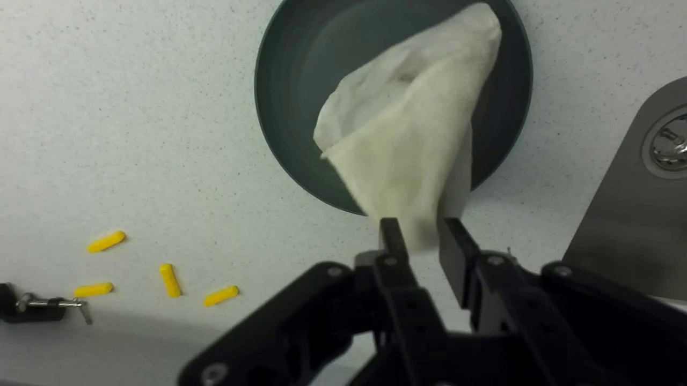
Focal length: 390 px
Need depth of pixel column 232, row 86 from the camera. Round it. Answer in a sentence. Pixel column 232, row 86 sits 40cm from the camera.
Need depth of pixel column 5, row 234 from the camera. Round it. Answer in a sentence. Pixel column 5, row 234 sits 52cm from the camera.
Need depth of pixel column 360, row 36 from the camera. Round it. Answer in a sentence. Pixel column 360, row 36 sits 36cm from the camera.
Need depth of pixel column 313, row 54 from the camera. Round it. Answer in a sentence. Pixel column 313, row 54 sits 38cm from the camera.
Need depth of pixel column 629, row 219 from the camera. Round it. Answer in a sentence. Pixel column 629, row 219 sits 55cm from the camera.
Need depth of pixel column 517, row 64 from the camera. Round it. Answer in a sentence. Pixel column 517, row 64 sits 35cm from the camera.
